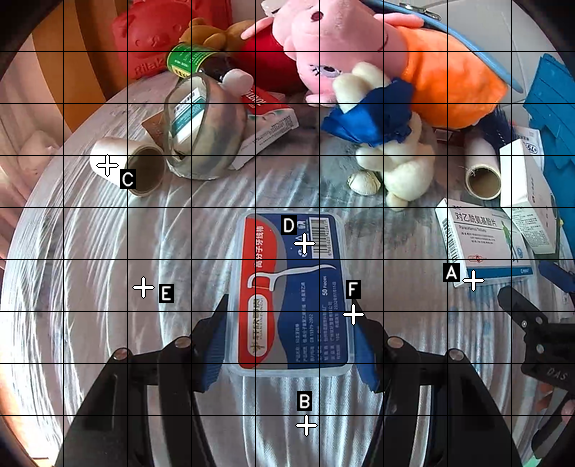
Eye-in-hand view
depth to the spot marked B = 9.0 centimeters
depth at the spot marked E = 12.4 centimeters
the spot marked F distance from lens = 8.8 centimeters
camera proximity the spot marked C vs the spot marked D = the spot marked D
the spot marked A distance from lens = 11.1 centimeters
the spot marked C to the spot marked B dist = 24.1 centimeters
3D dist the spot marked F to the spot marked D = 3.9 centimeters
